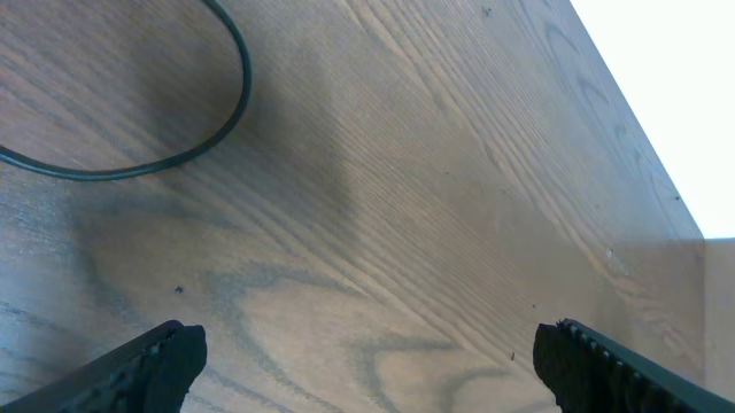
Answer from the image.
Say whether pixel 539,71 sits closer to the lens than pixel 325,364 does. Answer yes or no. no
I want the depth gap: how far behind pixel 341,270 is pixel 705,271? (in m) Depth difference is 0.64 m.
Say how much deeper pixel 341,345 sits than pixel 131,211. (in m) That's about 0.07 m.
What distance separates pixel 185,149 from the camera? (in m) 0.20 m, roughly.
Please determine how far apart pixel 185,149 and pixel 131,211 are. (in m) It's about 0.04 m.
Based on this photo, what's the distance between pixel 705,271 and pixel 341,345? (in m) The distance is about 1.05 m.
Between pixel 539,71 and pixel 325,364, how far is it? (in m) The distance is about 0.42 m.
